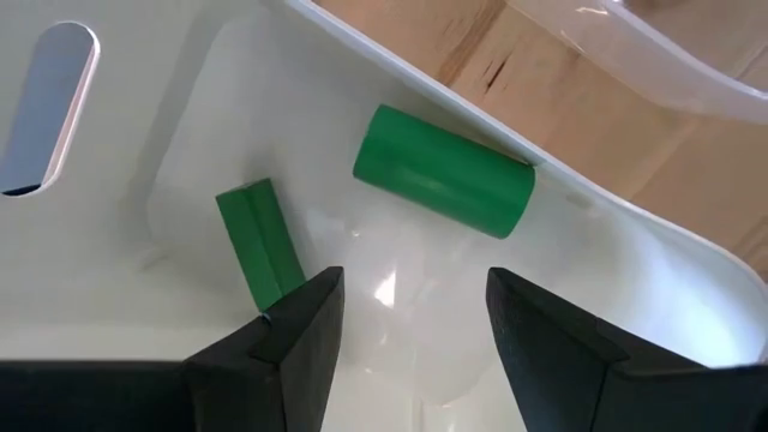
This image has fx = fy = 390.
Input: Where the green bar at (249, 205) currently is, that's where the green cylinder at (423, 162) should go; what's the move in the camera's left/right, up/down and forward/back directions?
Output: 6.7 centimeters to the left, then 1.5 centimeters down, then 1.5 centimeters forward
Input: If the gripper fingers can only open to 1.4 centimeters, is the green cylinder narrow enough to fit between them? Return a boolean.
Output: false
